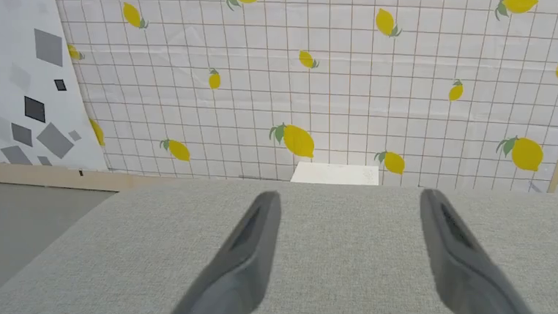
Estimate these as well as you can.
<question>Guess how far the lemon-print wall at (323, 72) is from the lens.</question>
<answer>85.8 cm</answer>
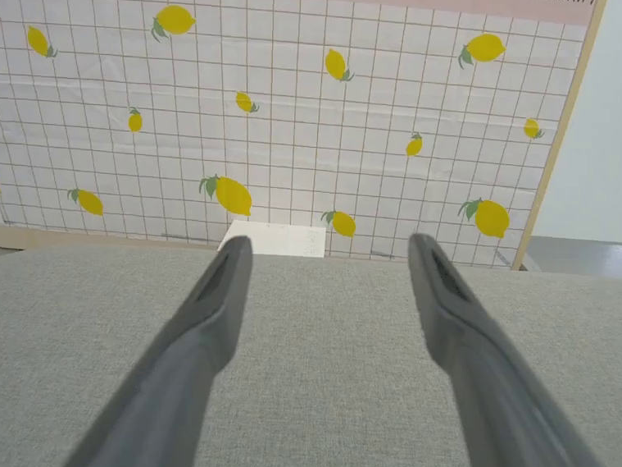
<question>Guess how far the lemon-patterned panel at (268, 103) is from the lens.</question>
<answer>80.2 cm</answer>
